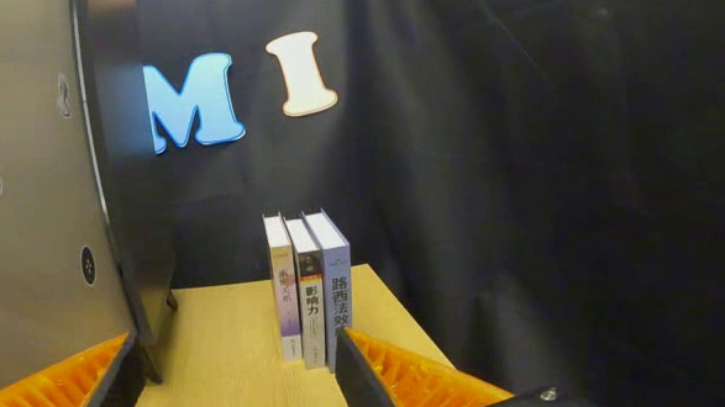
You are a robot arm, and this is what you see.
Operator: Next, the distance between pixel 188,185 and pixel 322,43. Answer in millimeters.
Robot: Around 612 millimeters.
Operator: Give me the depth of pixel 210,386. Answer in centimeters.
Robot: Around 47.3 centimeters.
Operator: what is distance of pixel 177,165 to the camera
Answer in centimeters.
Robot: Around 95.7 centimeters.
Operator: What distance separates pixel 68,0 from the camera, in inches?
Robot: Around 10.8 inches.
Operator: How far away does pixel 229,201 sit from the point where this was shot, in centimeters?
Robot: Around 100.6 centimeters.
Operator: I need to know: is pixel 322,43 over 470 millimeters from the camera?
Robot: Yes.
